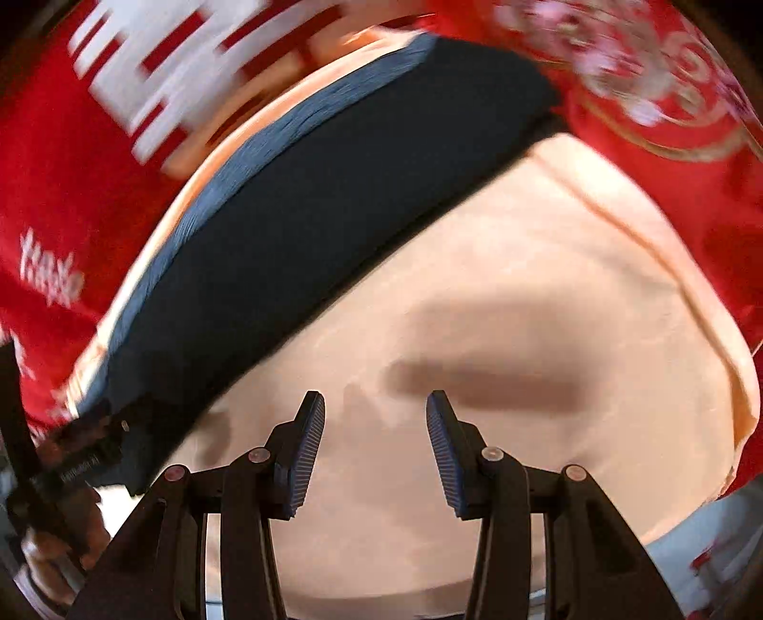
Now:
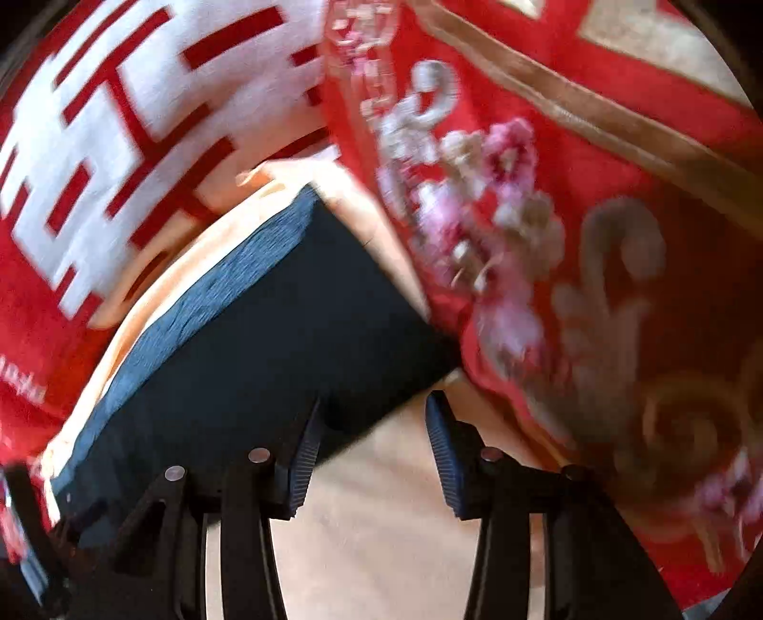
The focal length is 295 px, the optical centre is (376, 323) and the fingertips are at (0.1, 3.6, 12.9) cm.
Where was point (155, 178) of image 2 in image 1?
[275, 22]
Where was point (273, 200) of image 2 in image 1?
[381, 51]
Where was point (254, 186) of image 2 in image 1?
[359, 45]
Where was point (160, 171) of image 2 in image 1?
[282, 17]
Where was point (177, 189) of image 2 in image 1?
[294, 34]
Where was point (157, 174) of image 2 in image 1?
[278, 19]
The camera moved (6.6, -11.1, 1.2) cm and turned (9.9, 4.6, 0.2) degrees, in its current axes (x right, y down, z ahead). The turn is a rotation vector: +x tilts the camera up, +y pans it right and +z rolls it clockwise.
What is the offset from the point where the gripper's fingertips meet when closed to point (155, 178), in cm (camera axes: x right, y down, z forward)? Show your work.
In image 1: (275, 22)
Lens distortion: too large to triangulate
Depth by eye ≈ 14.9 cm
Right of the camera ≈ -16.1 cm
Down from the camera ≈ -10.6 cm
Offset = (right, down, depth) - fingertips = (-16.1, -10.6, 14.9) - (0.1, 3.6, 12.9) = (-16.2, -14.2, 2.0) cm
Would closing now pinch that exact spot? no
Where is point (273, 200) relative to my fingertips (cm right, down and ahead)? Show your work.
In image 1: (381, 51)
Lens distortion: too large to triangulate
Depth by eye ≈ 20.1 cm
Right of the camera ≈ -7.8 cm
Down from the camera ≈ -9.4 cm
Offset = (right, down, depth) - fingertips = (-7.8, -9.4, 20.1) - (0.1, 3.6, 12.9) = (-7.9, -13.0, 7.2) cm
Would closing now pinch that exact spot? no
